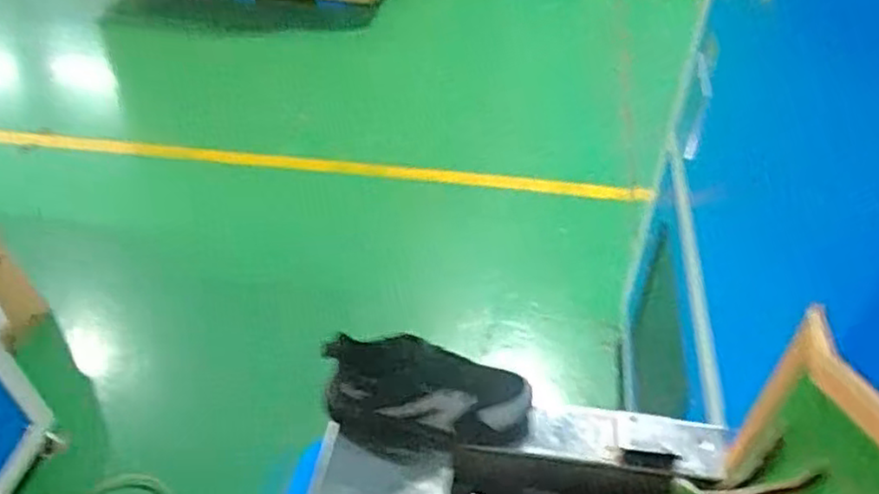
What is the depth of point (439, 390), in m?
0.821
